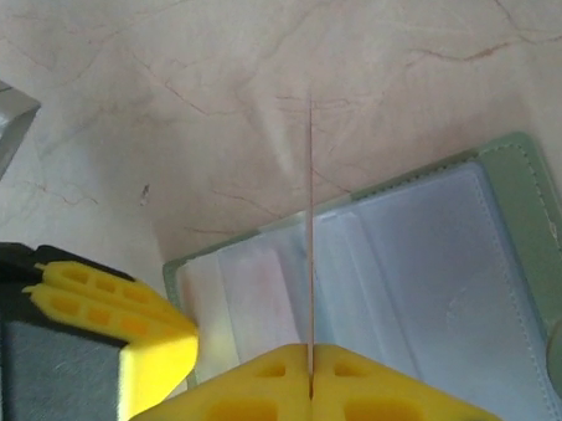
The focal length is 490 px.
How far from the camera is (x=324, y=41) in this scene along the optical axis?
168 millimetres

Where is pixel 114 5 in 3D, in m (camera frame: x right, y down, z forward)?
(-0.081, -0.100, 0.236)

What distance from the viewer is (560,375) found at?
0.121 meters

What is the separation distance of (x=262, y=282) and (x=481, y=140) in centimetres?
9.7

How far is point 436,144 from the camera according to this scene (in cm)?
14.7

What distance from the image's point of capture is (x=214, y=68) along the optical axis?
200mm

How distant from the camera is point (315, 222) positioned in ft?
0.574

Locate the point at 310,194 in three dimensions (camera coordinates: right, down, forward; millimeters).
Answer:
(11, -6, 172)

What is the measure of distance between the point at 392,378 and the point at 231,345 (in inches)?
5.38

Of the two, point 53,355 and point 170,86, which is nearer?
point 53,355

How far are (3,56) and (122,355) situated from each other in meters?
0.238

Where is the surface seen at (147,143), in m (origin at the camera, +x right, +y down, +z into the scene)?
(-0.062, -0.031, 0.228)

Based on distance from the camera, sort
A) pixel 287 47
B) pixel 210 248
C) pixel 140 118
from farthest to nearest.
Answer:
1. pixel 140 118
2. pixel 210 248
3. pixel 287 47

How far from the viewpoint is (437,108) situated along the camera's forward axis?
0.478 ft

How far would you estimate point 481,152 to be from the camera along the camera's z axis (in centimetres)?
13.9

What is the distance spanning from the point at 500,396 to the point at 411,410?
0.088 m

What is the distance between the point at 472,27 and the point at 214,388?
0.121 metres

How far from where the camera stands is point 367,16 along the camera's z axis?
0.157 meters

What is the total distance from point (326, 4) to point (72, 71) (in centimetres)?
15.9

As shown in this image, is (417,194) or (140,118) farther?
(140,118)

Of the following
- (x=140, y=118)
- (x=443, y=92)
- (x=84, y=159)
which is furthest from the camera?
(x=84, y=159)

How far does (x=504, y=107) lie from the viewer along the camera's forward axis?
0.134 m

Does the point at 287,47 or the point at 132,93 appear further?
the point at 132,93
